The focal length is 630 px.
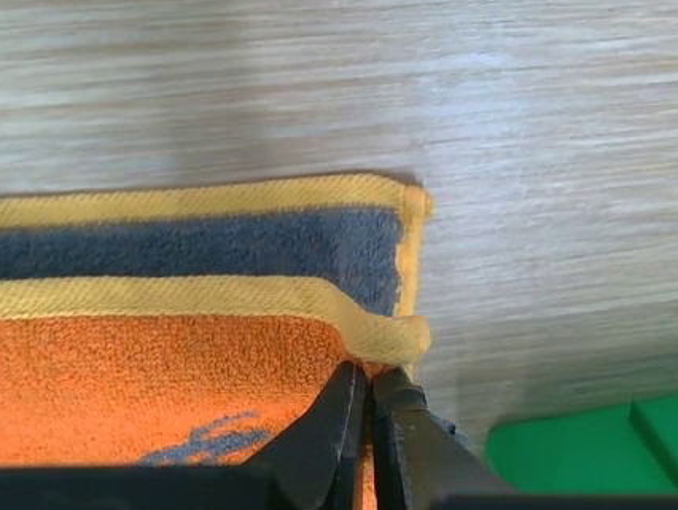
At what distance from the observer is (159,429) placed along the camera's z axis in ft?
0.598

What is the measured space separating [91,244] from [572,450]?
0.158 m

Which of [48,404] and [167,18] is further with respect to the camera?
[48,404]

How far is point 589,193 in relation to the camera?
0.176 metres

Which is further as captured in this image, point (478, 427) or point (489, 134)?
point (478, 427)

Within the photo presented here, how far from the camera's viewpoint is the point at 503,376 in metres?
0.203

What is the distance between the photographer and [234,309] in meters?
0.166

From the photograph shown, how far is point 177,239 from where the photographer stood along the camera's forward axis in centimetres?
16.9

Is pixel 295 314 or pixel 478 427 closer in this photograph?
pixel 295 314

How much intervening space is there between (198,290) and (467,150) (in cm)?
8.0

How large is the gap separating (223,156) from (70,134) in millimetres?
36

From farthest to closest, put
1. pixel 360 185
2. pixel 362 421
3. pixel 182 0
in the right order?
pixel 360 185
pixel 182 0
pixel 362 421

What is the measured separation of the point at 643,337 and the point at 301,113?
134mm

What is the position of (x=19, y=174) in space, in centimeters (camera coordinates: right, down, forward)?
(-7.8, -1.9, 16.0)

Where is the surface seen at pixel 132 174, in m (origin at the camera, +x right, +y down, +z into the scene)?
(-0.052, -0.020, 0.162)

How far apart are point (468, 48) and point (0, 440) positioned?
16.8 centimetres

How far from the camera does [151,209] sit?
0.544ft

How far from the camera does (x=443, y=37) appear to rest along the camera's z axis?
153mm

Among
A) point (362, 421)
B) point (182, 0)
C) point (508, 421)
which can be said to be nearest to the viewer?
point (362, 421)

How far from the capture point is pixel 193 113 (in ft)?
0.514

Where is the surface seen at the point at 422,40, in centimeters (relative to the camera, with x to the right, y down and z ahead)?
(2.0, -5.1, 15.3)

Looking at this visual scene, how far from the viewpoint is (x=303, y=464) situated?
8.2 centimetres

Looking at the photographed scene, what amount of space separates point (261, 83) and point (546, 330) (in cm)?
11.5
